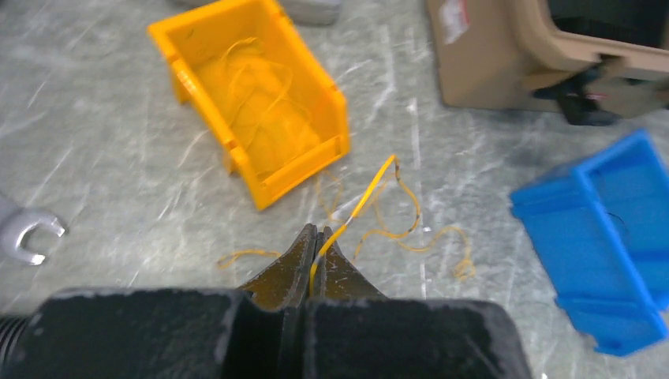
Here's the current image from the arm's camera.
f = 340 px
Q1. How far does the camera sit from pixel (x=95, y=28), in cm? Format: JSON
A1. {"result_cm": 34.3}

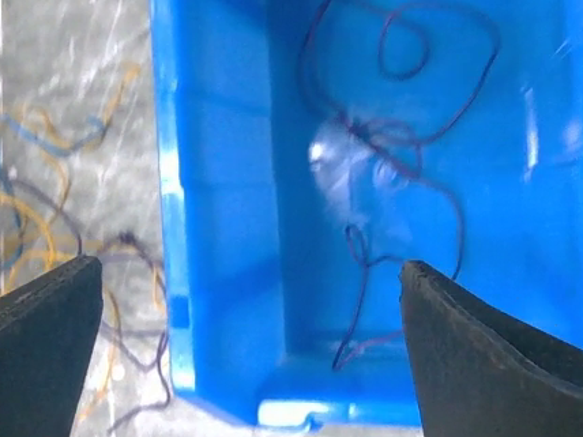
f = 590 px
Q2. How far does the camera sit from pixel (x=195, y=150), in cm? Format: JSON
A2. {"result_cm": 22.5}

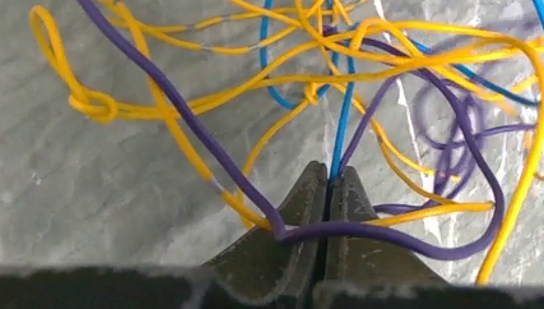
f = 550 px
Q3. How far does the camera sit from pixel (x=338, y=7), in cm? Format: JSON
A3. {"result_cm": 18.8}

